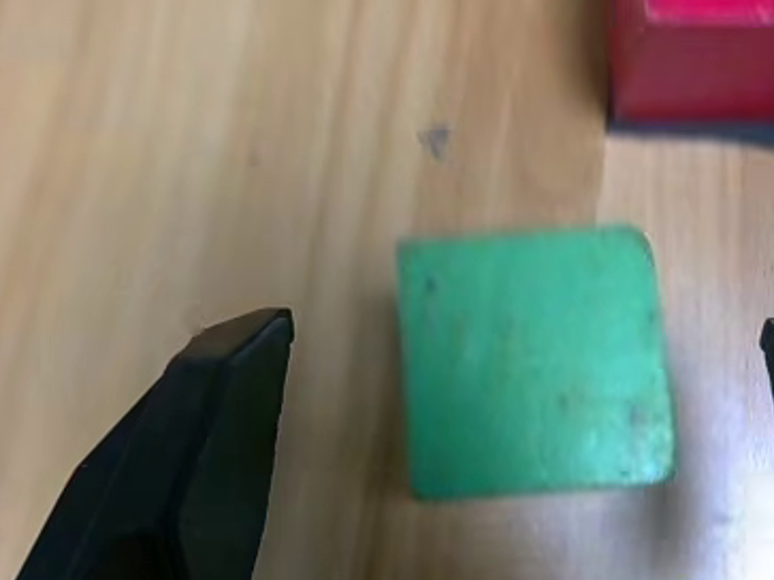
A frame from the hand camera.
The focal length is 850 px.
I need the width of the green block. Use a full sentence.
For the green block, the width is 1.5 inches.
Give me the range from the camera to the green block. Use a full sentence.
The camera sees the green block at a depth of 4.7 inches.
